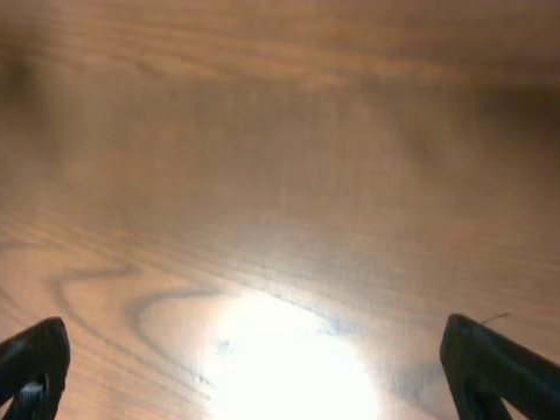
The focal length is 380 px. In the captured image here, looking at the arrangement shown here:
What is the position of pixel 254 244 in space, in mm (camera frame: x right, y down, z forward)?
(-20, 27, 302)

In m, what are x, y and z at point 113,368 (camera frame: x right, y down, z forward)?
(-0.153, 0.146, 0.338)

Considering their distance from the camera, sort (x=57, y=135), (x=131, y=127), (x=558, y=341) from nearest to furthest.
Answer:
(x=558, y=341) < (x=131, y=127) < (x=57, y=135)

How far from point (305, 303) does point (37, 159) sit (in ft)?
1.007

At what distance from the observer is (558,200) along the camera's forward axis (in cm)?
24.8

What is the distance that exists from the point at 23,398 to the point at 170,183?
259 millimetres

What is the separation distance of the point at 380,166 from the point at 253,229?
10.7cm

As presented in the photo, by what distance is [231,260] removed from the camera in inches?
12.12

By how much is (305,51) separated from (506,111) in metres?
0.147

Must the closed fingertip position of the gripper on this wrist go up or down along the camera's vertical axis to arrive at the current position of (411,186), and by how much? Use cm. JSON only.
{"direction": "up", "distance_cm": 5.1}

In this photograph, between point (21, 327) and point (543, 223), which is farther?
point (21, 327)

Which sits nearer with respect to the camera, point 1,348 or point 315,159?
point 1,348

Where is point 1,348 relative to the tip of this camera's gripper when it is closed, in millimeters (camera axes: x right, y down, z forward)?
(-47, -7, -25)

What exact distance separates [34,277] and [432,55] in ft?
1.347

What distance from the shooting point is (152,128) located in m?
0.333

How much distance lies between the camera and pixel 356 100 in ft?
0.932

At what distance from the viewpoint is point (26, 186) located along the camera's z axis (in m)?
0.375

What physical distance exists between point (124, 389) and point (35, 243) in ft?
0.566

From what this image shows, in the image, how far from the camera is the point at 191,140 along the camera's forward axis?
1.055ft

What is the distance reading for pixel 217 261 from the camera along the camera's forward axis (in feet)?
1.021

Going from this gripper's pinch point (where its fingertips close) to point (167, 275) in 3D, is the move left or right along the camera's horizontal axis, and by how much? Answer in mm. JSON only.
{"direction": "left", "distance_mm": 91}

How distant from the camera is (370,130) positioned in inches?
11.06

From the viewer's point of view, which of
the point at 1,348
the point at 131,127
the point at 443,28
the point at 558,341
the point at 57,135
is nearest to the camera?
the point at 1,348

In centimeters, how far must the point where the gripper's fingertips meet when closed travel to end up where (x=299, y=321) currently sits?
20.4

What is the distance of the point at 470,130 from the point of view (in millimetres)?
263

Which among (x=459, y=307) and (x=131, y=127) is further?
(x=131, y=127)

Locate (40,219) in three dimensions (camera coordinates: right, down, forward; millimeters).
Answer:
(-245, 10, 368)
